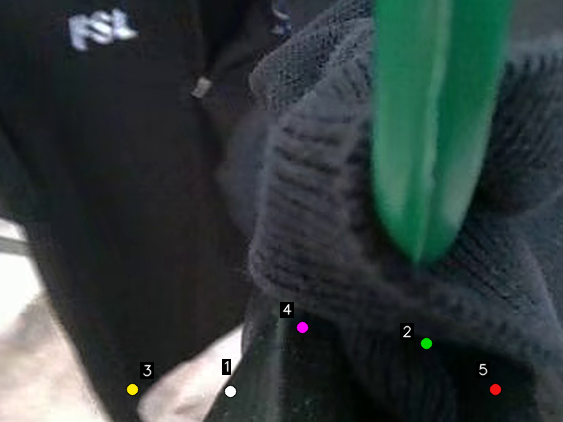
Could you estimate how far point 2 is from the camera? Around 62 millimeters.
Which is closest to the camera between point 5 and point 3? Point 5 is closer.
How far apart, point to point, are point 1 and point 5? Somewhere around 28 millimeters.
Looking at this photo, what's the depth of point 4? Close to 65 millimeters.
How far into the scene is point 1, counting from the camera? Approximately 69 millimeters.
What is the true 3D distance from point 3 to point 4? I get 699 millimeters.
